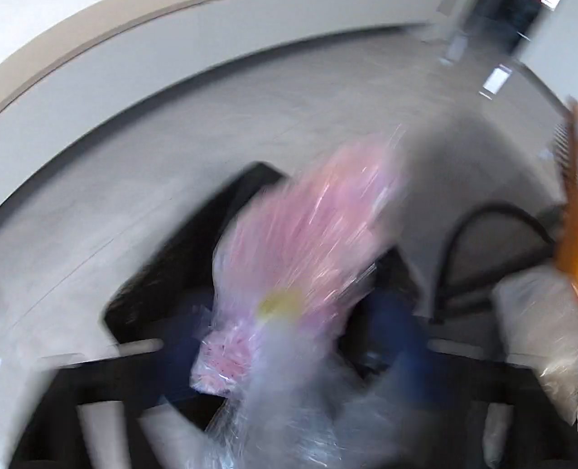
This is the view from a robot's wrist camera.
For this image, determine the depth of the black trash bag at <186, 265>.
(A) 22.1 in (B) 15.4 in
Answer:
B
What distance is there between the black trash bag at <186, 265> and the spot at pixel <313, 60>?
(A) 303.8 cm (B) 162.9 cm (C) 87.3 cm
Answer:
C
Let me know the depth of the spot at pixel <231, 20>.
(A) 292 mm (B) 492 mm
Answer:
B
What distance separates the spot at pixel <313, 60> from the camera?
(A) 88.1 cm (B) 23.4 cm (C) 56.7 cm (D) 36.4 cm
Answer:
A
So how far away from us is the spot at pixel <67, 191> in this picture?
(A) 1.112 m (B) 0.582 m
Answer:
B
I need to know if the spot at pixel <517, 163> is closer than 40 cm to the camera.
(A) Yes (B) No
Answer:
B
